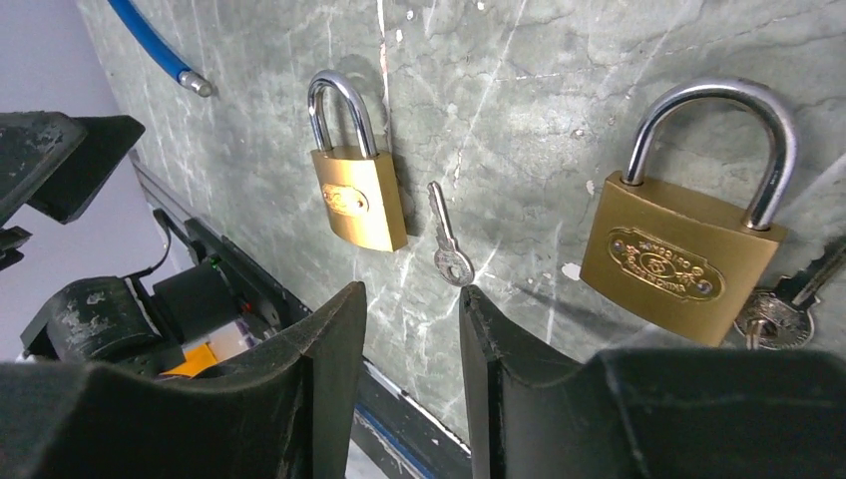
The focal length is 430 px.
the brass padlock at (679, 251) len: 5.6 centimetres
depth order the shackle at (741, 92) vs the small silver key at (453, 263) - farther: the small silver key
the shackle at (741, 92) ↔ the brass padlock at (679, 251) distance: 3.4 centimetres
